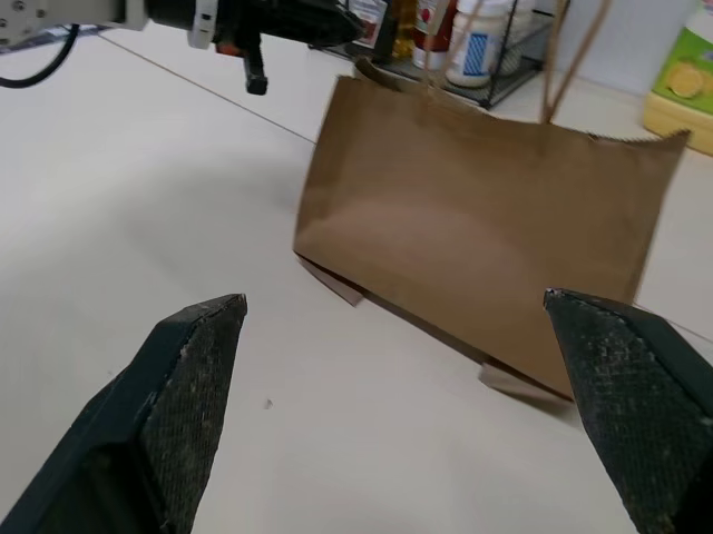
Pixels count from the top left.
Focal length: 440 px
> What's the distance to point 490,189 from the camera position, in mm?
246mm
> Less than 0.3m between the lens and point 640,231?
yes
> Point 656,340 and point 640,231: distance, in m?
0.177m
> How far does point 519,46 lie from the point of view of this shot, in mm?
576mm
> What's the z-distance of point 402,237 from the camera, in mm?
276mm
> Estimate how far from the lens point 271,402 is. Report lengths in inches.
9.7in
